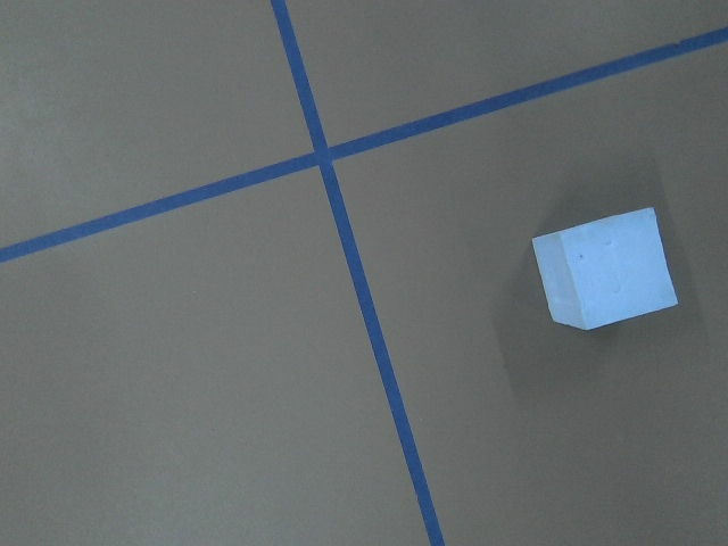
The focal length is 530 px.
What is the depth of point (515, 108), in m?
0.382
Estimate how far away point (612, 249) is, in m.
0.323
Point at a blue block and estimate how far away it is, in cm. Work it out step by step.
Pixel: (605, 275)
Edge pixels: (543, 287), (663, 256)
Apparent span = √((663 − 543)² + (287 − 256)²) = 124 px
Actual span ≈ 7.9 cm
Distance = focal length × actual span / apparent span = 530 × 7.9 / 124 = 33.8 cm
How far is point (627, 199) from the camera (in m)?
0.383
